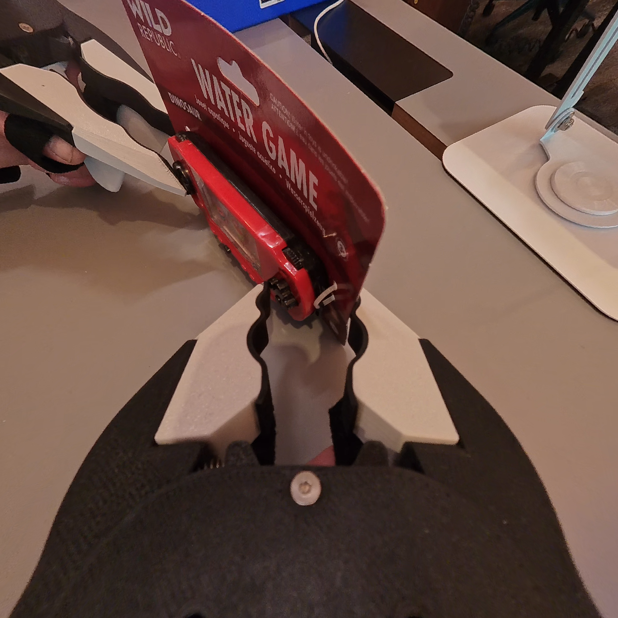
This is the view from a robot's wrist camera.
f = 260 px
From this vantage point, how far off is the spot at column 70, row 432 (millimeters)? -> 182
From this vantage point, how far off is the spot at column 544, row 25 (millimeters)? -> 1710
From this vantage point, how far off is the spot at column 550, row 130 (millimeters)? -> 259
